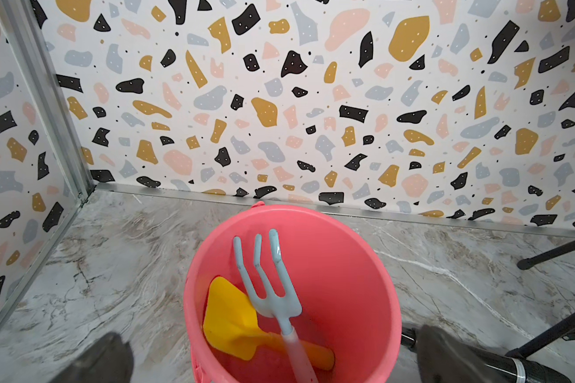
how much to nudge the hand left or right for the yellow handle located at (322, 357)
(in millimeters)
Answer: 61 mm to the right.
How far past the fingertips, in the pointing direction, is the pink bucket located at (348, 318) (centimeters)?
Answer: 19.1 cm.
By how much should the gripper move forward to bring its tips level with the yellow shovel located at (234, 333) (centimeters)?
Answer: 16.2 cm.
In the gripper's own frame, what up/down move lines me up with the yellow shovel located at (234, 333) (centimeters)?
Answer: 21.1 cm down.
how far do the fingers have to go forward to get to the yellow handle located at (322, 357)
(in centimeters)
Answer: 17.9 cm.
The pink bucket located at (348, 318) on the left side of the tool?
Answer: No.
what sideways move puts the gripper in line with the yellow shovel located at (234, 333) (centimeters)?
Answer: 4.6 cm to the left.
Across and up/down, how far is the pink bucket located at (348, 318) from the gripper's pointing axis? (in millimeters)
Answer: 92 mm to the right; 225 mm down.
